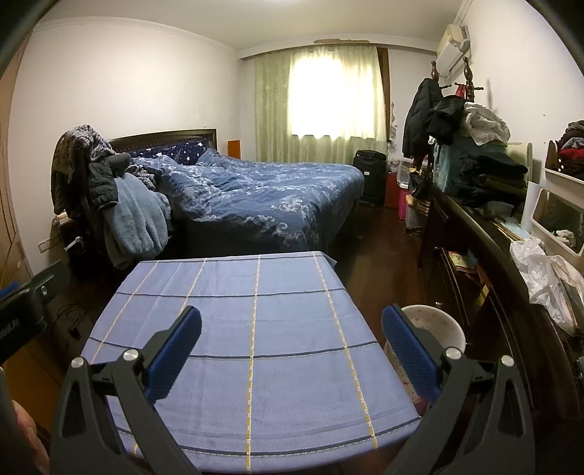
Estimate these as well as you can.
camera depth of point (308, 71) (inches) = 107
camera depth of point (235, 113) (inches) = 128
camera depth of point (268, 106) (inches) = 125
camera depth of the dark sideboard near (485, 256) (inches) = 20
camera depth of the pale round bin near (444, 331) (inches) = 19
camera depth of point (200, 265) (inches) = 23
